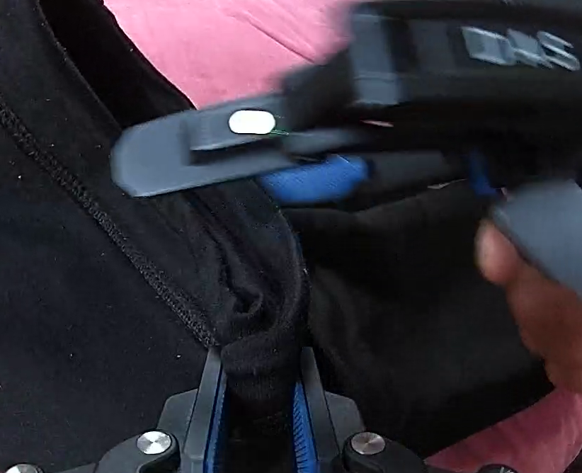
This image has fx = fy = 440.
Estimate the distance from the camera to the surface at (163,348). (in millimetres) Number only.
Answer: 130
Tell me how much more distant the surface at (172,29) is than the surface at (412,314). (in millimetres) Number only.
Answer: 225
I want to know how far the surface at (193,245) is from the camera. (in millimetres) Number only.
Answer: 126
How far off is the surface at (16,238) from whoever took this picture? (in millimetres) Number only.
Answer: 127
What's the camera depth reading for the surface at (14,458)? (in millimetres) Number only.
Answer: 122
From the camera, how far is the surface at (121,222)? (in millimetres) Number only.
Answer: 127
